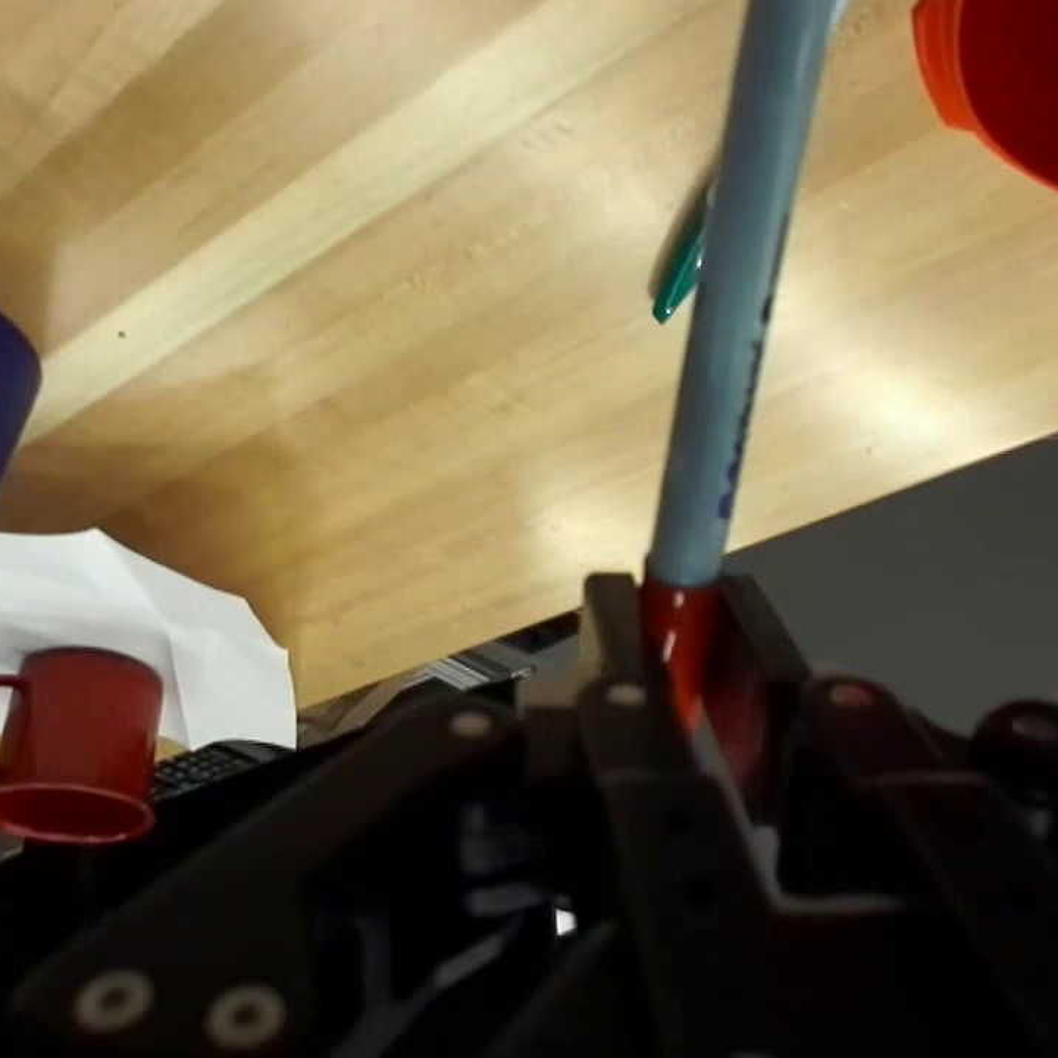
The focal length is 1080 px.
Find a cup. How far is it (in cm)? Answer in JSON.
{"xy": [68, 773], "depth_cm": 54.3}
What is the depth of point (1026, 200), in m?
0.343
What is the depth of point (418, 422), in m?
0.427
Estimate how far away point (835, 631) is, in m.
1.901
